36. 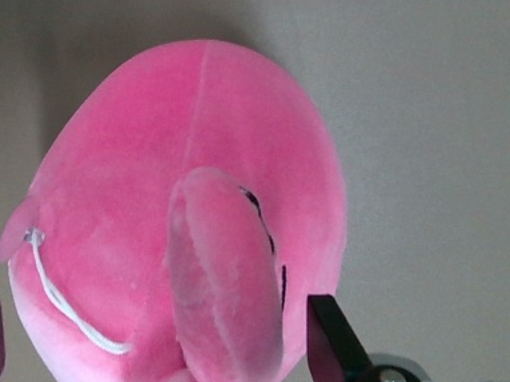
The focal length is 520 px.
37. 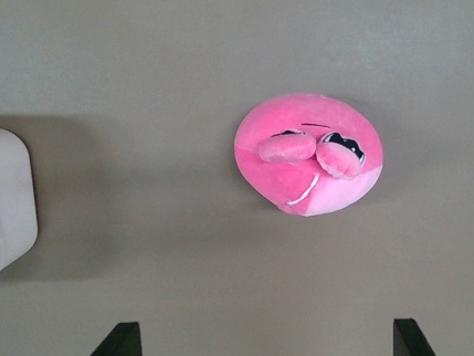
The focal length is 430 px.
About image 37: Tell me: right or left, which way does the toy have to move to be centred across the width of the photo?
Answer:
left
